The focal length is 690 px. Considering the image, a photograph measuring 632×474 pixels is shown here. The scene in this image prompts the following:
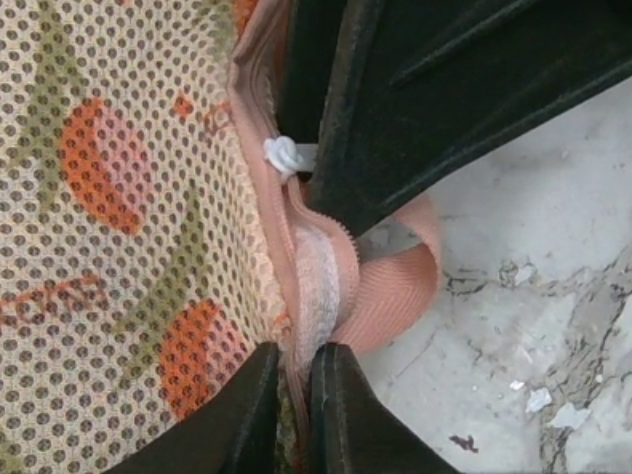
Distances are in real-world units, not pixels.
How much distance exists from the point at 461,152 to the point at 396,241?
0.116 ft

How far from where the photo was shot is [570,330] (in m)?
0.21

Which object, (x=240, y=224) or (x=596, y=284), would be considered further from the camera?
(x=596, y=284)

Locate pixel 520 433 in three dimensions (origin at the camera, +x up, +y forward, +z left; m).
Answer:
(-0.058, 0.200, -0.060)

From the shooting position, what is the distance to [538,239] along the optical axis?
0.21 metres

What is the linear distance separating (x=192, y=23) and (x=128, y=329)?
0.08 meters

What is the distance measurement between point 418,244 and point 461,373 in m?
0.05

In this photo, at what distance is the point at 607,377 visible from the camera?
206mm

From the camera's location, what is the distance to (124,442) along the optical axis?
13.0 cm

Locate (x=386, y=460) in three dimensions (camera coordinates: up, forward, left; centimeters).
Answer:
(-2.7, 8.2, -0.8)

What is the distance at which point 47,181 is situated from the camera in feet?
0.47

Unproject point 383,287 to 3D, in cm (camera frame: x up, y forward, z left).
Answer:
(-1.1, 15.5, -1.5)

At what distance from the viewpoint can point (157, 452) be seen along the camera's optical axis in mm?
86

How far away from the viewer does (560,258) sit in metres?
0.21

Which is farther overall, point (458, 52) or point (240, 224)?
point (240, 224)

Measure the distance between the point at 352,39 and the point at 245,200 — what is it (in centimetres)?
4.5

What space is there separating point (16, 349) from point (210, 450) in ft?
0.20

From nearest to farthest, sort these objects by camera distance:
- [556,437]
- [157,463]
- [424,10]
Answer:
[157,463]
[424,10]
[556,437]

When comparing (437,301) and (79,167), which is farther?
(437,301)

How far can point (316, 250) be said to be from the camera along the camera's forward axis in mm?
144

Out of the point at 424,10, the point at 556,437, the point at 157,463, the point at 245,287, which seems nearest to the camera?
the point at 157,463

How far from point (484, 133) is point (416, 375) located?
8.6cm

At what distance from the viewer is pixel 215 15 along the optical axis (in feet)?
0.56
